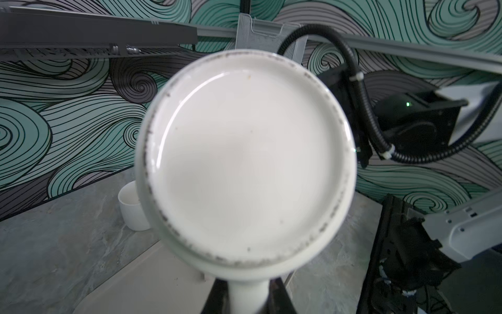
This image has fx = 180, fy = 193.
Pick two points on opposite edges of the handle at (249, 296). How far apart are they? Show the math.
Actual size ~ 1.4 cm
Edges: (229, 297), (267, 296)
Size in pixels = sqrt((267 - 229)**2 + (297 - 296)**2) = 38 px
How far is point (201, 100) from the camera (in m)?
0.062
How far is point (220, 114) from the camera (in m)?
0.062
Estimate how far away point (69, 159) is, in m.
0.506
